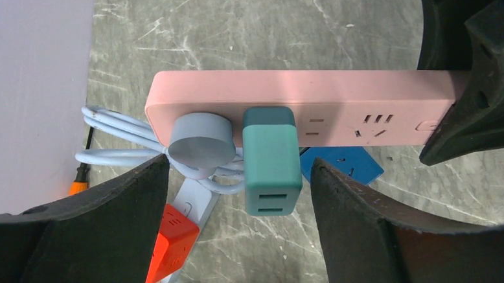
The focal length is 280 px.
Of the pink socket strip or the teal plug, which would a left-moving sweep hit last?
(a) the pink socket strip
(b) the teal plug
b
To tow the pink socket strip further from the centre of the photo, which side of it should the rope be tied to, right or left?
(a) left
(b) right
b
